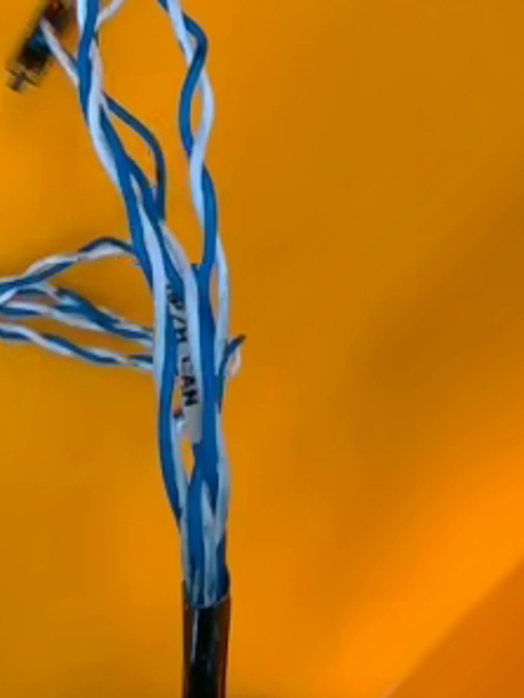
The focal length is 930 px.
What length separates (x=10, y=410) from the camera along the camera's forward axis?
0.145m

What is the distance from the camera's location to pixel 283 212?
0.450 ft

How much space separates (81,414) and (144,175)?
1.60 inches

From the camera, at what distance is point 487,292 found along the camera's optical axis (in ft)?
0.479

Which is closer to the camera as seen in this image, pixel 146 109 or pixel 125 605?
pixel 146 109

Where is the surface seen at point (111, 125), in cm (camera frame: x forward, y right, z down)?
(12.9, -2.1, -3.2)

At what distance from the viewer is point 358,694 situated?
0.571 ft

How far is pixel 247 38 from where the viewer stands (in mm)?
127

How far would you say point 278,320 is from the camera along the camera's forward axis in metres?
0.144

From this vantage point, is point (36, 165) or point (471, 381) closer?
point (36, 165)

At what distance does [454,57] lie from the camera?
132 millimetres

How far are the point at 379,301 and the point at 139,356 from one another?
38 mm

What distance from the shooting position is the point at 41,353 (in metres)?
0.142

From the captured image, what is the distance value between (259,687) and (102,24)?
118 mm

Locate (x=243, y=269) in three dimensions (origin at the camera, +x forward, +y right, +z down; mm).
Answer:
(140, -3, -12)

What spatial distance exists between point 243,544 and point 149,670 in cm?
3.1

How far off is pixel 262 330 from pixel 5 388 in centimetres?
4.1

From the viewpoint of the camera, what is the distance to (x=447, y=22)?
0.425ft

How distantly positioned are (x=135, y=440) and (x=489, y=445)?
58 mm

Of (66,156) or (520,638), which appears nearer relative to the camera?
(66,156)

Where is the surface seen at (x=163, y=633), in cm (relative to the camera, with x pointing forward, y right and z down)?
(16.5, -1.7, 5.0)
